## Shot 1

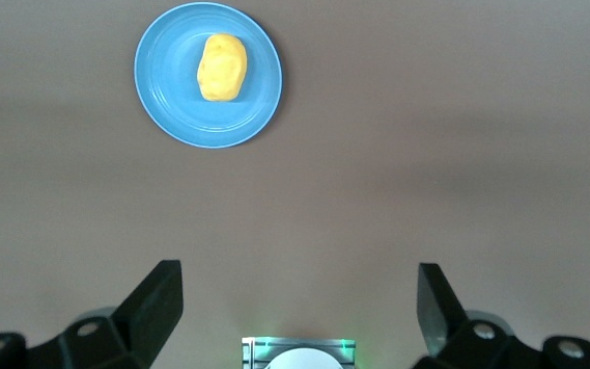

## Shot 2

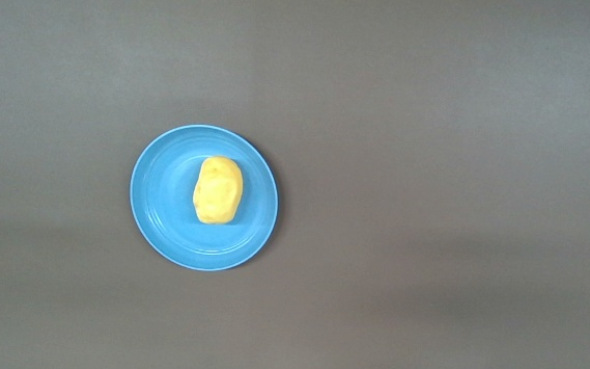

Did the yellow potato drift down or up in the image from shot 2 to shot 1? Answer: Up
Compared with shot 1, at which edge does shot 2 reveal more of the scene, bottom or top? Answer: Top
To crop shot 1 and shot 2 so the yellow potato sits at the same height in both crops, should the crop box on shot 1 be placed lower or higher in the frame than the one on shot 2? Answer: Higher
